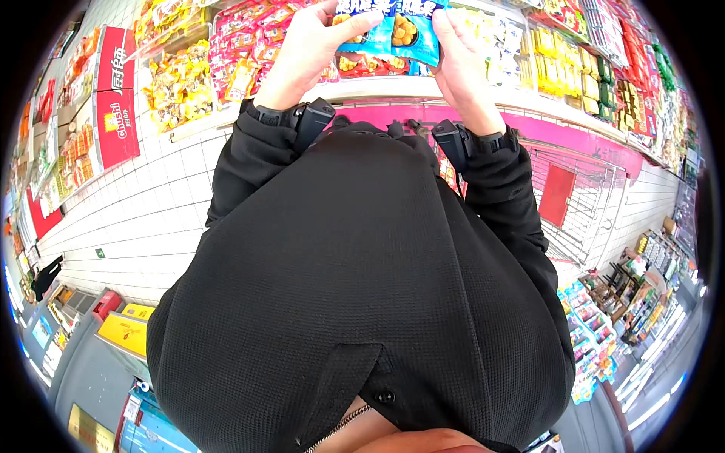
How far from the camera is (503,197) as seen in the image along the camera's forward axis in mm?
245

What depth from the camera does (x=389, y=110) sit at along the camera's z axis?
1220mm

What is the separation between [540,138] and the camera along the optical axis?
50.44 inches

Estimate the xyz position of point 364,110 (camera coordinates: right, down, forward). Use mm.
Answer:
(33, -664, 1193)

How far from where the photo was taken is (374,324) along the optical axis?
5.43 inches

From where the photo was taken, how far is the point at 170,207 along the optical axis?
1.41 metres

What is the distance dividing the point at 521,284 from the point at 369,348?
155mm

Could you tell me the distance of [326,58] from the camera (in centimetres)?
17.3

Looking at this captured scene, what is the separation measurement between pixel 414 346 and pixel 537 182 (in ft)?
3.82

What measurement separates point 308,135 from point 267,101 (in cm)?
6.6

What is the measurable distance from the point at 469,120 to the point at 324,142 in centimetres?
18.9

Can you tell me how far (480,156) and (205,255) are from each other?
304 millimetres

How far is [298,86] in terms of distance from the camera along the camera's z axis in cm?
19.9

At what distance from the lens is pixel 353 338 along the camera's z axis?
13.4cm

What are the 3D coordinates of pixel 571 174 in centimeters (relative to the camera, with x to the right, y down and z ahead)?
(95.6, -24.0, 69.2)

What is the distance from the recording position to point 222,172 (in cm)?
24.0

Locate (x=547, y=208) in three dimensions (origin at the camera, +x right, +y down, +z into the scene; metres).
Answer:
(0.891, -0.091, 0.823)

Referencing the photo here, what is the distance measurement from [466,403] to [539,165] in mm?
1168
